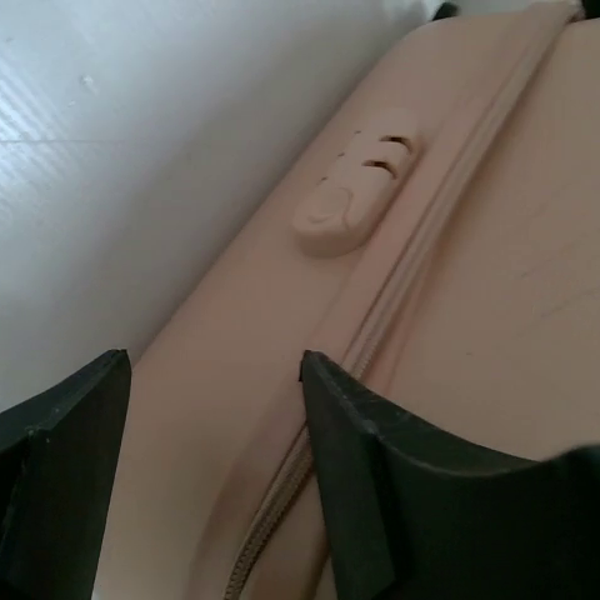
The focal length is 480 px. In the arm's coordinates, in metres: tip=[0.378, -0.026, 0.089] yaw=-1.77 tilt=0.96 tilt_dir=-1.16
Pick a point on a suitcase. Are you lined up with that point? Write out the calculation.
Suitcase: pixel (440, 249)
Where the gripper would land if it went straight down: (74, 304)
Offset right in the image ≈ 0.079 m
Offset up in the image ≈ 0.026 m
Image right, in the arm's axes = (cos(yaw), sin(yaw)) = (cos(-1.77), sin(-1.77)) = (-0.198, -0.980)
Image up, in the arm's axes = (-sin(yaw), cos(yaw)) = (0.980, -0.198)
Move = offset right * image right + offset up * image up = 0.079 * (-0.198, -0.980) + 0.026 * (0.980, -0.198) = (0.010, -0.083) m
New position = tip + move = (0.378, -0.026) + (0.010, -0.083) = (0.388, -0.109) m
Length of the move = sqrt(0.010^2 + (-0.083)^2) = 0.084 m
Lined up (within 0.02 m)? 0.084 >= 0.02, so no
